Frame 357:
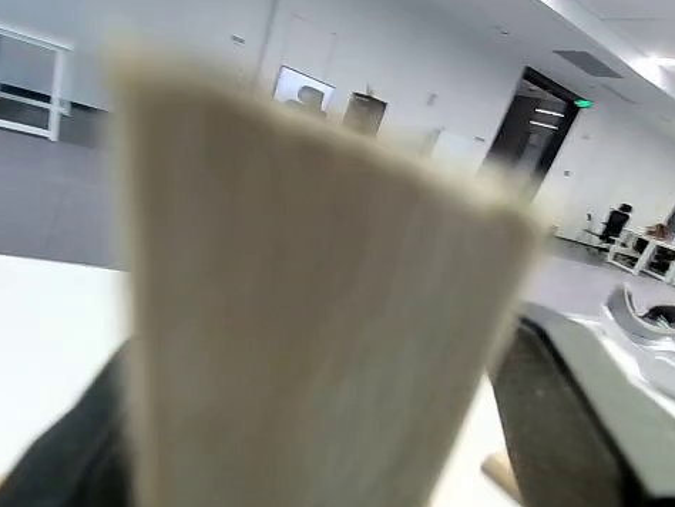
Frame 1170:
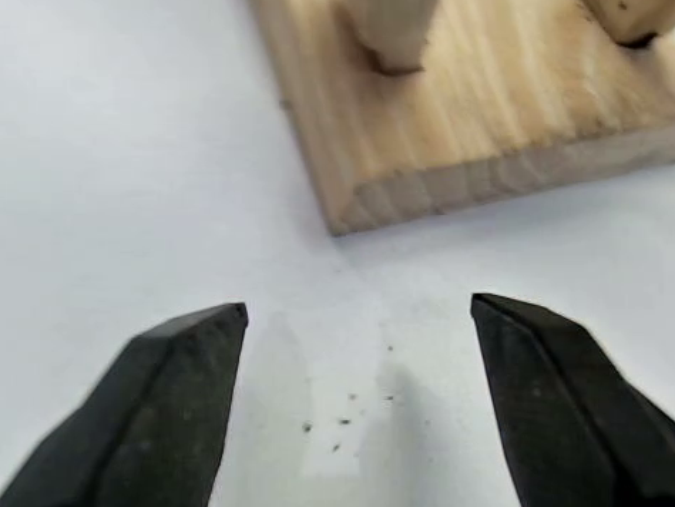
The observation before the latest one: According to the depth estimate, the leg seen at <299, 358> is 5 cm from the camera.
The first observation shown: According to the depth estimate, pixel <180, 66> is 4 cm from the camera.
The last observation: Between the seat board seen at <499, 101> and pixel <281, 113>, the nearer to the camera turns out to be the seat board seen at <499, 101>.
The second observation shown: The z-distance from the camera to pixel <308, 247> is 14 cm.
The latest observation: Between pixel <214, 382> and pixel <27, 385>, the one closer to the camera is pixel <214, 382>.
